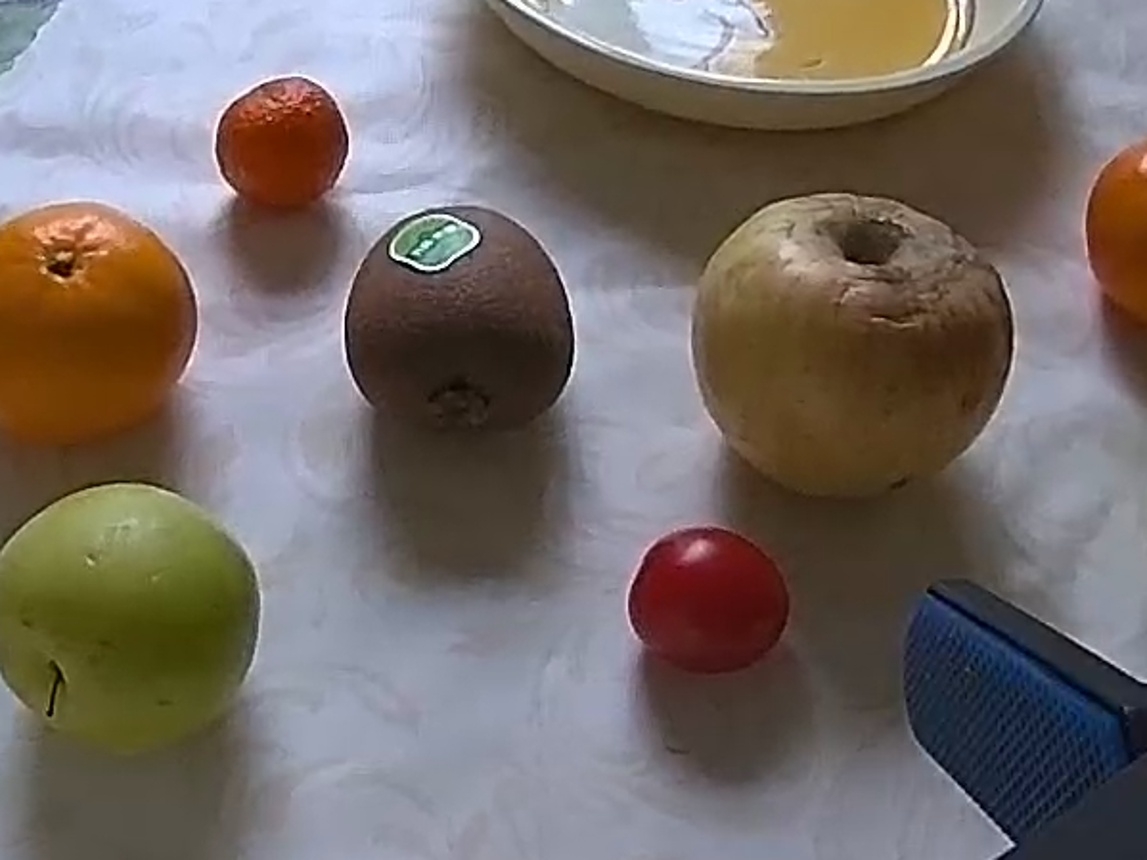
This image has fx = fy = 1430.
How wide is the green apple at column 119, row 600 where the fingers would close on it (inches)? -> roughly 2.1 inches
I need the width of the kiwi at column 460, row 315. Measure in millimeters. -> Around 50 millimeters across.
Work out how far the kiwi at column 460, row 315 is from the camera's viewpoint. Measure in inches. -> Maybe 12.3 inches.
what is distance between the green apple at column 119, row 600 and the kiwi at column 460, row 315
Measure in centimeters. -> Somewhere around 9.9 centimeters.
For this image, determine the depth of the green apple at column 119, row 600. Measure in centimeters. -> Roughly 25.6 centimeters from the viewpoint.
